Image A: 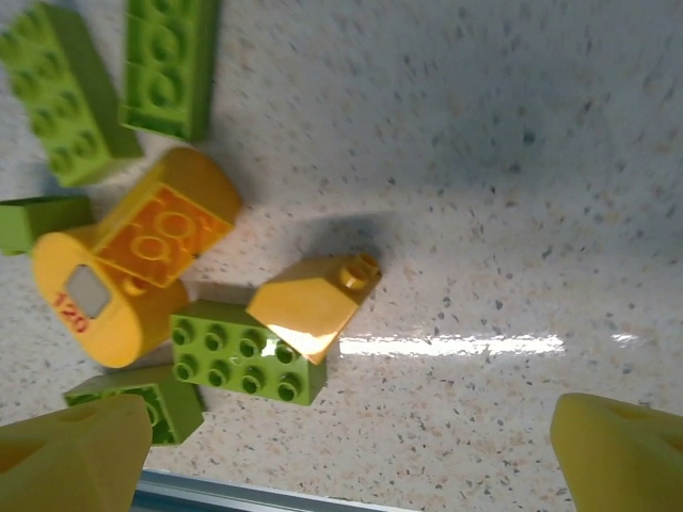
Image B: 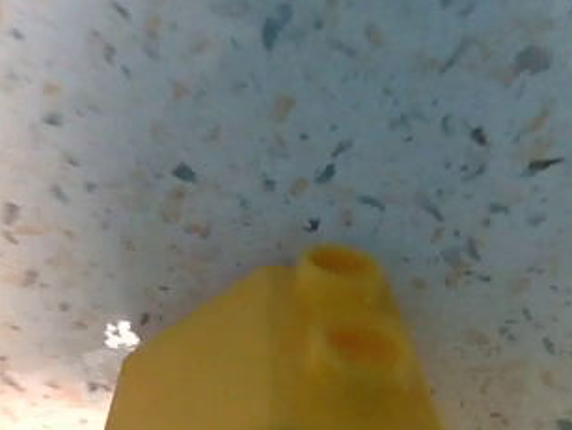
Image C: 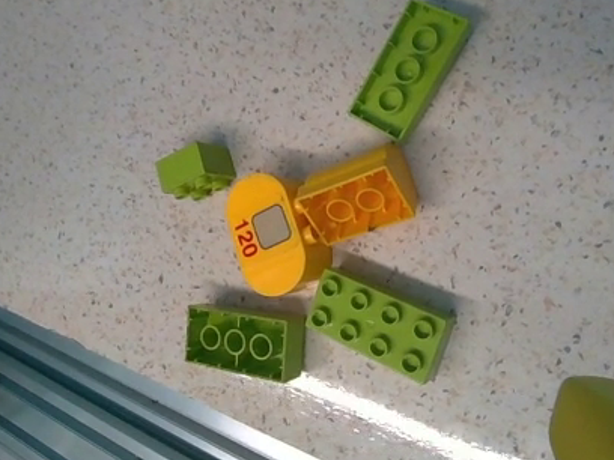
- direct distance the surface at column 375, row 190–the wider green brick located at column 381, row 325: 2.5 in
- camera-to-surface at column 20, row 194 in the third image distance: 17.1 in
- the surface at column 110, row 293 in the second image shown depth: 3.9 in
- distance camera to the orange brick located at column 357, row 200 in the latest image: 11.0 in
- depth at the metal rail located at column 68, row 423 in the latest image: 16.0 in
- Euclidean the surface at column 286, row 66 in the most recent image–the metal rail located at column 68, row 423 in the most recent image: 11.3 in
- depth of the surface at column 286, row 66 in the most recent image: 12.9 in
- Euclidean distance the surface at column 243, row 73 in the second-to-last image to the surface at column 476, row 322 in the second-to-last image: 1.6 in
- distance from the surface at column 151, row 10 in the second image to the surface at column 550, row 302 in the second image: 2.3 in
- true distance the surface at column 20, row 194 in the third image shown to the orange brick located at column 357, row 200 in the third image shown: 11.3 in
